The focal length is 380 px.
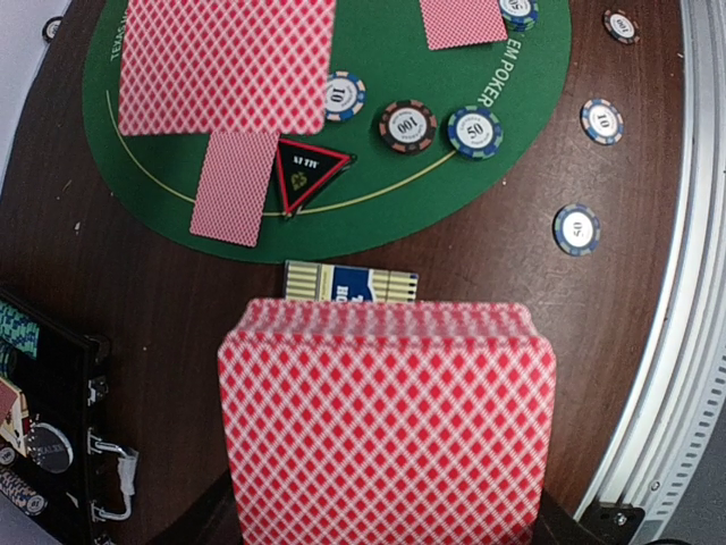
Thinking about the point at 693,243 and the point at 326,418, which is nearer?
the point at 326,418

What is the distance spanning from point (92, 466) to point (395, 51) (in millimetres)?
470

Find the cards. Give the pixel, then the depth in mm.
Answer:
(386, 421), 64 mm

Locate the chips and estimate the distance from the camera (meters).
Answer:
(475, 133), 0.251 meters

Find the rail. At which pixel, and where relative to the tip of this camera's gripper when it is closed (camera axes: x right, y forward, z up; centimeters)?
(681,285), offset (26.3, 16.1, 5.2)

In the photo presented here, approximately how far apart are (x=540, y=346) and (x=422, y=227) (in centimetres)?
21.3

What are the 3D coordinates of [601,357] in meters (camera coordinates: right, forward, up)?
(0.183, 0.264, -0.058)

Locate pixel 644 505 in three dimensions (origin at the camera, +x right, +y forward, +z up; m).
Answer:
(0.263, 0.261, -0.214)

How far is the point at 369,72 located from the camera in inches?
10.39

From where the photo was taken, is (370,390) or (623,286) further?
(623,286)

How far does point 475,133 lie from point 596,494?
324 mm

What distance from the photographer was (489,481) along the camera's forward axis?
6.2cm

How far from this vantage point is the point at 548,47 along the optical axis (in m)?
0.252

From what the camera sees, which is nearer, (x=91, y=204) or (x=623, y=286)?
(x=623, y=286)

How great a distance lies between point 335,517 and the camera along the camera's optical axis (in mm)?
67

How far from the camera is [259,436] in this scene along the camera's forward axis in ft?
0.222

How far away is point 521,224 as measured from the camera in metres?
0.264

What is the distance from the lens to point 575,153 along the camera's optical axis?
0.258 m

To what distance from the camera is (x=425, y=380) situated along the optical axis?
0.206ft

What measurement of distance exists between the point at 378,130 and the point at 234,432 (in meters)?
0.246
